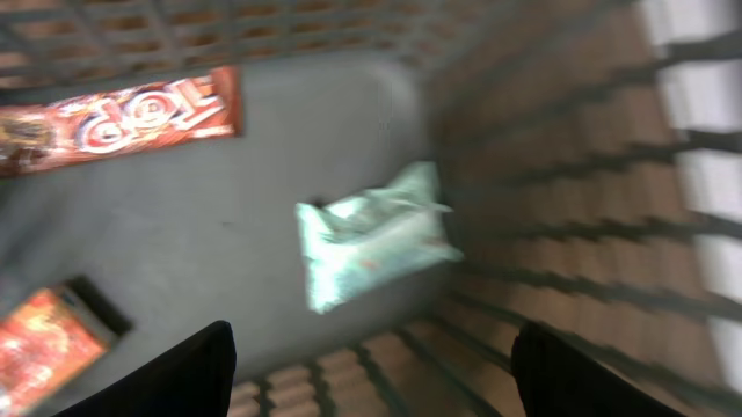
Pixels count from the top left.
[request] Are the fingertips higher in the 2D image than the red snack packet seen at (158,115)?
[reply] No.
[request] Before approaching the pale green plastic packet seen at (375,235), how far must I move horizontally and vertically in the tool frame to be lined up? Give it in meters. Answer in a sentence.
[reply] The alignment correction needed for the pale green plastic packet seen at (375,235) in the gripper frame is 0.001 meters right and 0.075 meters down.
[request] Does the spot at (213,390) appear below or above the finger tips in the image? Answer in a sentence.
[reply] In the image, the spot at (213,390) is below the finger tips.
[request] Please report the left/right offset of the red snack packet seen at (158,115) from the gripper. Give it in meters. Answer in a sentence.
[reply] Lining my fingers up with the red snack packet seen at (158,115) takes a sideways move of 0.149 meters left.
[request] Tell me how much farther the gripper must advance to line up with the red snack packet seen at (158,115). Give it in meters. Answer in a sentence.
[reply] The remaining forward travel before the fingers are even with the red snack packet seen at (158,115) is 0.190 meters.
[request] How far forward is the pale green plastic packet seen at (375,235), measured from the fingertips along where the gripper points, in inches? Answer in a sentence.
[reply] The fingertips would draw level with the pale green plastic packet seen at (375,235) after a forward move of 7.2 inches.
